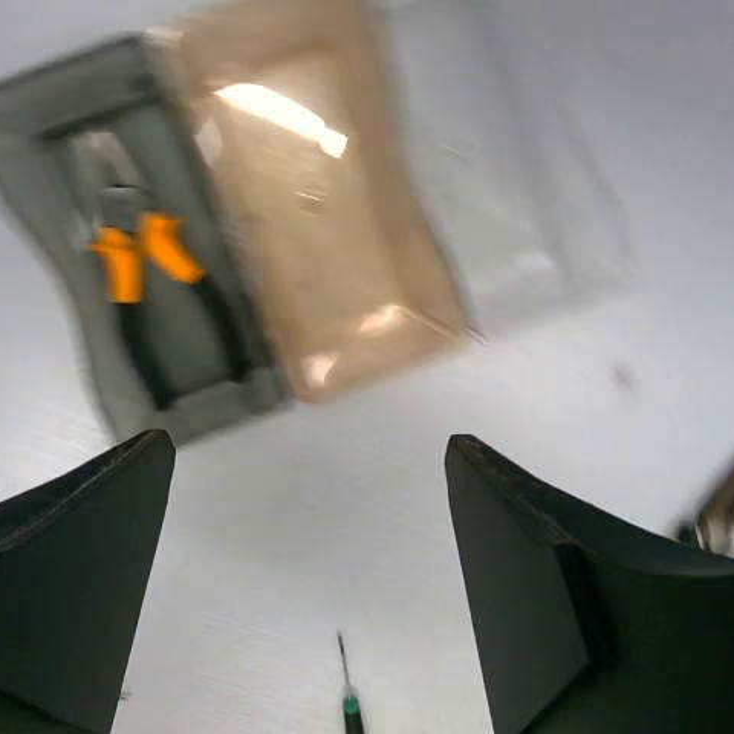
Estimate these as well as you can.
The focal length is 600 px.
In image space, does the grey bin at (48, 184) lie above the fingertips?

yes

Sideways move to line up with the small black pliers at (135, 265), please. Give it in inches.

left: 3.6 inches

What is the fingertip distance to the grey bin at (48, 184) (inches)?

8.7 inches

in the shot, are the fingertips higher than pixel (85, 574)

yes

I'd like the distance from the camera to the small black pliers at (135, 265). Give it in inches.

11.5 inches

